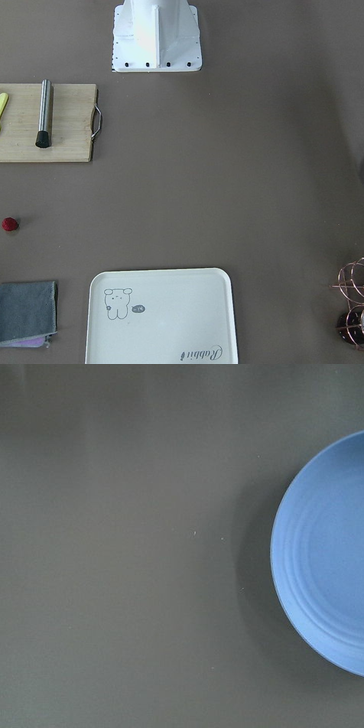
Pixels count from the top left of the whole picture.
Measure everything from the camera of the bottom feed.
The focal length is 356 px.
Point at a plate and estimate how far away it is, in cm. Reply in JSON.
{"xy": [345, 559], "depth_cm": 34.0}
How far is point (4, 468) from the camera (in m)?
0.35
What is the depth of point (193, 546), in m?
0.34
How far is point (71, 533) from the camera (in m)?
0.34
